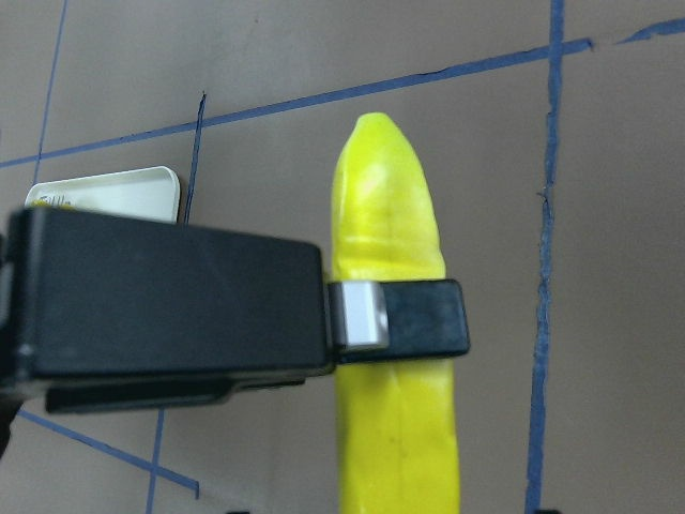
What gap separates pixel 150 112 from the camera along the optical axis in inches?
25.72

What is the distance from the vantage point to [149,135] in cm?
64.8

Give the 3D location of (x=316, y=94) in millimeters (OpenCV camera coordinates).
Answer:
(-28, -160, 495)

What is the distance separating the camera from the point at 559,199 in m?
0.351

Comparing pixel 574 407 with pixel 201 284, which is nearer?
pixel 201 284

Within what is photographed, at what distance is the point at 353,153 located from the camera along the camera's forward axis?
153mm

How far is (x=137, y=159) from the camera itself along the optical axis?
0.654m

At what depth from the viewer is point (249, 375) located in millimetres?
106

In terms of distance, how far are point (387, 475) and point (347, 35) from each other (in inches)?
17.53

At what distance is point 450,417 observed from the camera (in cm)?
13.6

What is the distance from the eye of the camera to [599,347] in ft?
1.061

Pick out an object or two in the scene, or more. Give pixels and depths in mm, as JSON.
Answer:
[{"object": "close banana", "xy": [391, 429], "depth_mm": 132}]

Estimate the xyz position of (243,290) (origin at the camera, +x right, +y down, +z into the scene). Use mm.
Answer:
(-22, 8, 106)

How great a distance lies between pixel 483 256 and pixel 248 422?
0.277 meters

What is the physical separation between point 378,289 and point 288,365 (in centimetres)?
3.2

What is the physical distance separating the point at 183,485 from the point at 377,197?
488 millimetres

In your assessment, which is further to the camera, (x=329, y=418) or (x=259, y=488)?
(x=259, y=488)

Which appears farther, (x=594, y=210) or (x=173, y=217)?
(x=173, y=217)
